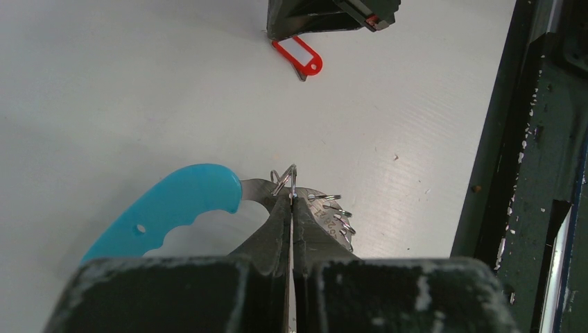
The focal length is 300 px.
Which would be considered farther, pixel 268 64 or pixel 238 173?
pixel 268 64

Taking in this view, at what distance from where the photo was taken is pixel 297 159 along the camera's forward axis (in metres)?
0.236

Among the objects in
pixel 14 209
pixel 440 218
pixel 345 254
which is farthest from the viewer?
pixel 440 218

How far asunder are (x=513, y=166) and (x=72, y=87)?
1.216 ft

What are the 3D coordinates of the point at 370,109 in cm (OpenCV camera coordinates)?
(6.3, -5.0, 25.5)

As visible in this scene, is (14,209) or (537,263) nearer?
(14,209)

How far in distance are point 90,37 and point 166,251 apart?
17.4cm

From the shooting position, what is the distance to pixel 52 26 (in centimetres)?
22.5

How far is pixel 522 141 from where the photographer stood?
27.3cm

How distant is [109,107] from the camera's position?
0.220m

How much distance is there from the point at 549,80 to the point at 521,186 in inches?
4.65

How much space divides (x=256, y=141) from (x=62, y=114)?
0.461 ft

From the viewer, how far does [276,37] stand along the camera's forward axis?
0.228m

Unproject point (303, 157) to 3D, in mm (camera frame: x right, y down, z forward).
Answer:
(5, -9, 237)

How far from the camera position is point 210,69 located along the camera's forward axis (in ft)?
0.784

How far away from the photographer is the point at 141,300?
0.031 meters

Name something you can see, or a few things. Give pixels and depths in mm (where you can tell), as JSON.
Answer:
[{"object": "blue segment", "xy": [166, 215]}, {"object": "red key", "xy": [299, 55], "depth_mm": 253}, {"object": "dark rail", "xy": [534, 173], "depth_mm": 266}]

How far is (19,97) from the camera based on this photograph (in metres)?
0.211
